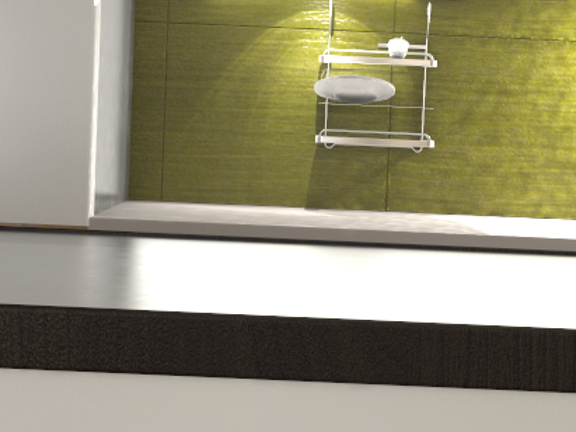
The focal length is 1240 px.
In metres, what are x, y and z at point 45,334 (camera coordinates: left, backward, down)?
(0.21, -1.08, 0.10)

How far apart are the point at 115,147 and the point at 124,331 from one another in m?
1.66

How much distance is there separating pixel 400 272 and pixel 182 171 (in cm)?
151

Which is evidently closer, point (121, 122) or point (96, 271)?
point (96, 271)

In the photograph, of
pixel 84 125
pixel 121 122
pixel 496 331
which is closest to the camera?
pixel 496 331

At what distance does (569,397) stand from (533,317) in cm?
11

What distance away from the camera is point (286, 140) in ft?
9.43

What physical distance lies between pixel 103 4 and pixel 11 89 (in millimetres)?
247

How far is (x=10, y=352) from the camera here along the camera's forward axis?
108 cm

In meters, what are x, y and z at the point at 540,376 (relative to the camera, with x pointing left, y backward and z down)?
(-0.22, -1.06, 0.14)

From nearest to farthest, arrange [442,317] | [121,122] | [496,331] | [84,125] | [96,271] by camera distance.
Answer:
[496,331]
[442,317]
[96,271]
[84,125]
[121,122]

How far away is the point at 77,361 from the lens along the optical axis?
108cm

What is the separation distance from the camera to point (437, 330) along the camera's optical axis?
1.06 meters

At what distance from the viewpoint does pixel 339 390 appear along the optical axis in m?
1.08

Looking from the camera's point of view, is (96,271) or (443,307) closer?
(443,307)

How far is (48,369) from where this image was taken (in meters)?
1.08

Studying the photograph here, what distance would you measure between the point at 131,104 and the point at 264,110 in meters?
0.31

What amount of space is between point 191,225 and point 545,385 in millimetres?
1435

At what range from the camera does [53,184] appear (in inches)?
95.8

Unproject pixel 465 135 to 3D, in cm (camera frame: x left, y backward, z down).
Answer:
(-41, -286, -19)

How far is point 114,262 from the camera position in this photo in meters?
1.43

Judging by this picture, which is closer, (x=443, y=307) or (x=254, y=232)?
(x=443, y=307)

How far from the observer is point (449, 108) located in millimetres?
2854
